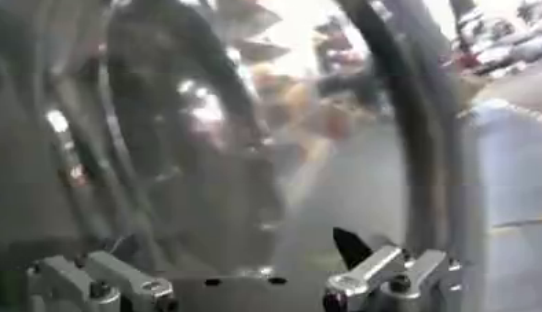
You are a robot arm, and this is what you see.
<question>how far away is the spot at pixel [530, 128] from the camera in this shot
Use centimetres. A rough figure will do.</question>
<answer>297 cm</answer>
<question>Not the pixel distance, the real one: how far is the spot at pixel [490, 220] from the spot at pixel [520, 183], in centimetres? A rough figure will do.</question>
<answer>41 cm</answer>
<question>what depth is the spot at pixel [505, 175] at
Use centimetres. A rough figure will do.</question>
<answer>212 cm</answer>
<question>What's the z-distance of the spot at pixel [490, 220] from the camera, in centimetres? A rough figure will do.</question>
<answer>163 cm</answer>
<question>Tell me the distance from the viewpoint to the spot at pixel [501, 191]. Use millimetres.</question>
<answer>1919 mm</answer>
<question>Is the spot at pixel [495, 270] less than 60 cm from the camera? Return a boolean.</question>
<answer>false</answer>
